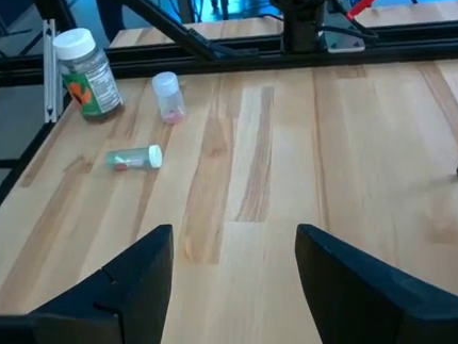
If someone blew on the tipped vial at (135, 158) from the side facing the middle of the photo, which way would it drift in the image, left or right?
left
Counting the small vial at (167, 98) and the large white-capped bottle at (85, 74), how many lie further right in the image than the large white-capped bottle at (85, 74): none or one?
one
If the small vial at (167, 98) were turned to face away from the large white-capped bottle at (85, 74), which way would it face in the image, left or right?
right
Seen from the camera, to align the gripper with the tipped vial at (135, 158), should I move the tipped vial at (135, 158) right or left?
right
